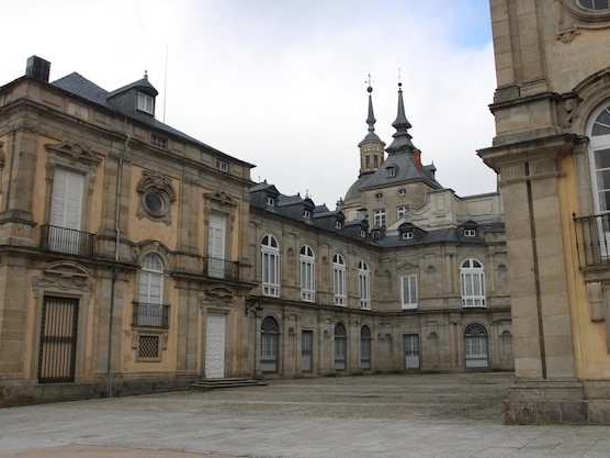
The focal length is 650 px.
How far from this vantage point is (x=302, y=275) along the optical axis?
35.7 meters

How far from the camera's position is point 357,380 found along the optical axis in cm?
3116

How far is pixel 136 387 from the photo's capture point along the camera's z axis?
852 inches

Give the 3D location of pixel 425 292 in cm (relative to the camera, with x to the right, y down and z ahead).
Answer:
(780, 413, 4188)

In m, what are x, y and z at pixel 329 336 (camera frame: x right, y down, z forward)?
(1.41, 6.14, 36.98)

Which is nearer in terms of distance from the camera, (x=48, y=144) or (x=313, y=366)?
(x=48, y=144)

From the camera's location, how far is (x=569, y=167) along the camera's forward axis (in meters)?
11.5

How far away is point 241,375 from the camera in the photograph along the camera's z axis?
2612 cm

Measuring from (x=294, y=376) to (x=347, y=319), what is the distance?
6.56m

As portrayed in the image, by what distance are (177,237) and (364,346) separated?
20.2 meters

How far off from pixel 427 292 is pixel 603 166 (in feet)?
102

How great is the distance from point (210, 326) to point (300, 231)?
11661 mm

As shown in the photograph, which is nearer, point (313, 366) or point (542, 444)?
point (542, 444)

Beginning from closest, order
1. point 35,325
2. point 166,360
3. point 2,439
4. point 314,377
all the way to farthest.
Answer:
point 2,439 < point 35,325 < point 166,360 < point 314,377

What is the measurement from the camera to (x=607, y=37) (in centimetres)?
1152

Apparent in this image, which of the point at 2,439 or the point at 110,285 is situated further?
the point at 110,285

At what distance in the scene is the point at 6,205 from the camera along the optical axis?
754 inches

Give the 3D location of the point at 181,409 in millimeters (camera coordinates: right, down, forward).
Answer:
(-2978, 4345, 15705)

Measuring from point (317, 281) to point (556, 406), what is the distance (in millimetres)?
26408

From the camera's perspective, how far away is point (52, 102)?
66.9 ft

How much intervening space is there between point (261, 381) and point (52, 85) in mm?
15106

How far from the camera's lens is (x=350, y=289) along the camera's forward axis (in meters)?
39.9

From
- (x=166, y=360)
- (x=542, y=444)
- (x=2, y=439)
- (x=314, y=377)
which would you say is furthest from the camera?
(x=314, y=377)
